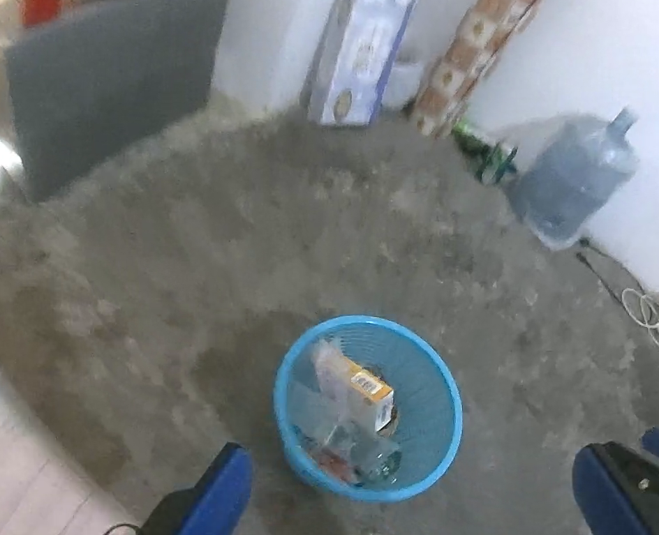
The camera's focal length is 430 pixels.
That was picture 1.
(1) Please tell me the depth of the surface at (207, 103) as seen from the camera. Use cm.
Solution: 106.3 cm
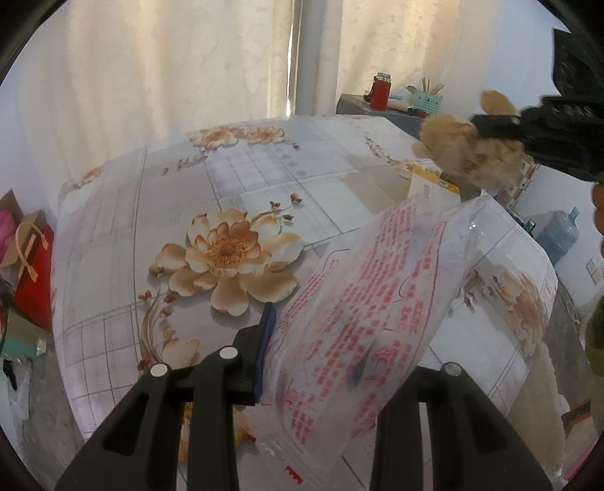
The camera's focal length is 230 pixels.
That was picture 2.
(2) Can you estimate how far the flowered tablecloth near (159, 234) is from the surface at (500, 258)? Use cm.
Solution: 40.7 cm
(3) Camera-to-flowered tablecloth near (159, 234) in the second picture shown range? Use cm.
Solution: 20.6 cm
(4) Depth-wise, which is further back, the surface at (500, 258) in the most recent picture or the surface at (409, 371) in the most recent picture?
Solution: the surface at (500, 258) in the most recent picture
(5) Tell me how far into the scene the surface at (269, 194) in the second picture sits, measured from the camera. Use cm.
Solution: 25.7 cm
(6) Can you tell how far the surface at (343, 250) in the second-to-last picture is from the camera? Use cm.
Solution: 90.3 cm
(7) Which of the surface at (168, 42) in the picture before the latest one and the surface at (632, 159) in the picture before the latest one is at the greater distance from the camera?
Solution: the surface at (632, 159) in the picture before the latest one
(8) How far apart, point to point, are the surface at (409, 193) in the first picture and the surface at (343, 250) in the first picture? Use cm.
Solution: 29.6 cm
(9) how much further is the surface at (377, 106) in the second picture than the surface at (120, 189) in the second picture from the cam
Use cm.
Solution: 62.7 cm
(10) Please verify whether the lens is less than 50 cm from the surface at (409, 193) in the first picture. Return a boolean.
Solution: false
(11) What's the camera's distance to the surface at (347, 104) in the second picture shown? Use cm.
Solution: 95.9 cm
